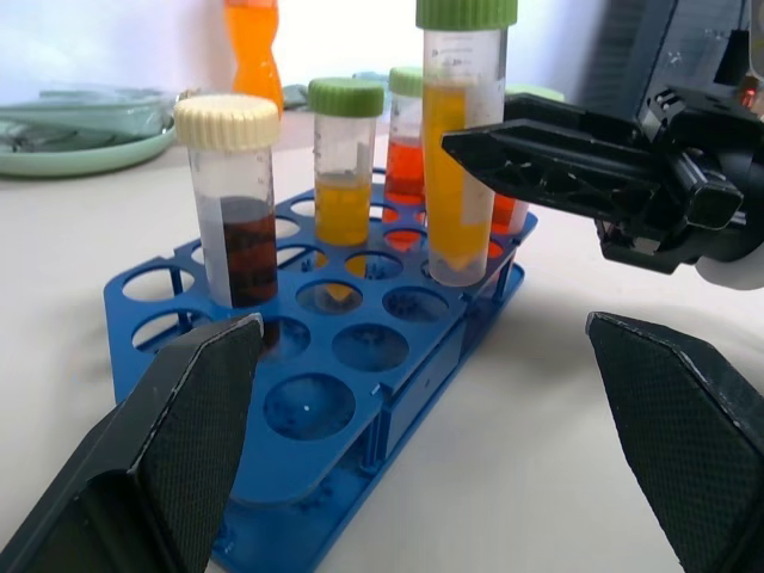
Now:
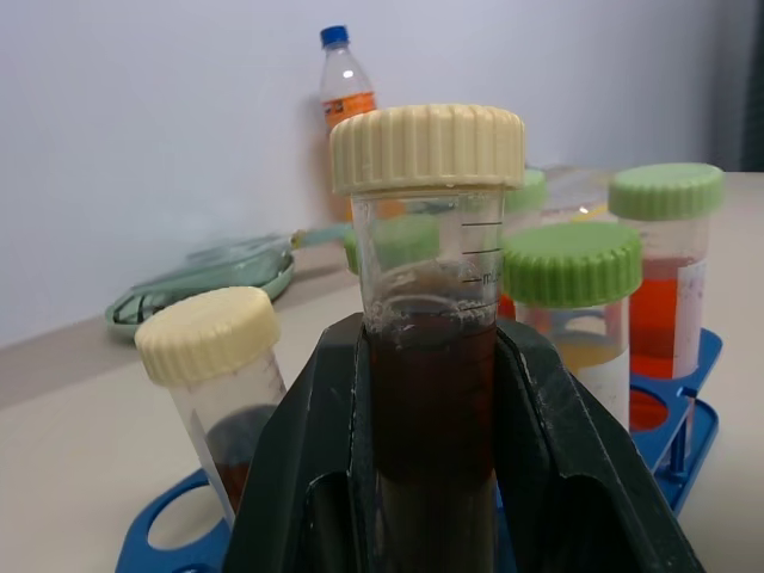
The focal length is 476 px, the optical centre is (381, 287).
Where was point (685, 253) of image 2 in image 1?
hidden
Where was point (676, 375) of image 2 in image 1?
[510, 232]
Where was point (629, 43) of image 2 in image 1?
out of view
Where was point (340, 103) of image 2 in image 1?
out of view
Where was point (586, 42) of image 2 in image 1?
out of view
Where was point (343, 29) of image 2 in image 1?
out of view
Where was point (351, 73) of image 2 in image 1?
out of view
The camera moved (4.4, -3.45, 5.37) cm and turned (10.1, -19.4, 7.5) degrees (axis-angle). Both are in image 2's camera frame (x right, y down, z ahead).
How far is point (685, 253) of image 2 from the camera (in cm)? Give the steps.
Same point in image 1: hidden, so can't triangulate
Depth ≈ 15.8 cm
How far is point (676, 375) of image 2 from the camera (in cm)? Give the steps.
Same point in image 1: (510, 232)
Lens distortion: small
Without the rotation = (510, 232) rotated by (-10.1, 19.4, -7.5) degrees = (702, 284)
Shift in y = 284 - 375 = -91 px
Pixels from centre = 284 - 287 = -3 px
Depth = (focal length × move down - pixels from centre × move ahead) / shift = (476 × (-3.45) - (-3) × 5.37) / (-91) = (-1642.2 - (-16.11)) / (-91) = -1626.09 / (-91) = 17.9 cm
